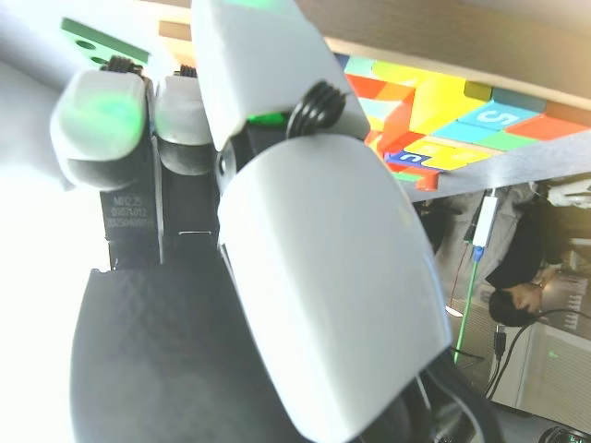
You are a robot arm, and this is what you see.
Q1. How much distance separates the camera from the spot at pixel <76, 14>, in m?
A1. Roughly 0.178 m

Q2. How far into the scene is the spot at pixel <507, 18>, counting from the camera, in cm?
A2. Roughly 12.6 cm

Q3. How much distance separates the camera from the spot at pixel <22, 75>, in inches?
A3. Roughly 10.8 in

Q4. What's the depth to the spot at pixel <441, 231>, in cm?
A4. Roughly 140.6 cm

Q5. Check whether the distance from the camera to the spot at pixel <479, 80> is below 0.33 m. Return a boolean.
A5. True

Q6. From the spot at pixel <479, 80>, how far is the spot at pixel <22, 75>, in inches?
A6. Roughly 15.8 in

